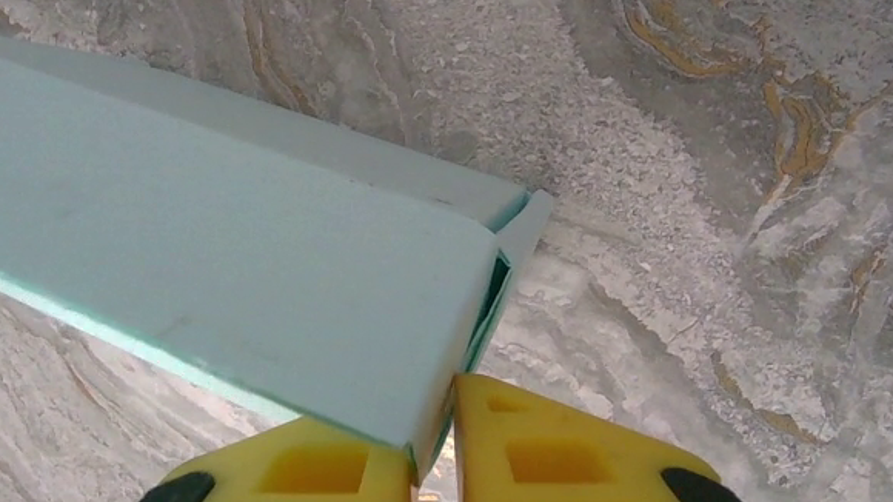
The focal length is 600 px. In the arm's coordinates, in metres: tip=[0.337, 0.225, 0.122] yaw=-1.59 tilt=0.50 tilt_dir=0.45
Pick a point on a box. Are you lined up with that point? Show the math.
Box: at (228, 256)
Where the gripper would land: (514, 288)
Error right in the picture ≈ -0.025 m
Error up in the picture ≈ 0.026 m
Picture right, in the arm's axes = (cos(yaw), sin(yaw)) = (cos(-1.59), sin(-1.59)) = (-0.019, -1.000)
Picture up, in the arm's axes = (-sin(yaw), cos(yaw)) = (1.000, -0.019)
Move = error right × picture right + error up × picture up = -0.025 × (-0.019, -1.000) + 0.026 × (1.000, -0.019) = (0.026, 0.025) m
Goal = tip + move = (0.337, 0.225) + (0.026, 0.025) = (0.363, 0.250) m
Distance to move = √(0.026² + 0.025²) = 0.036 m
Lined up (within 0.02 m)? 0.036 ≥ 0.02, so no
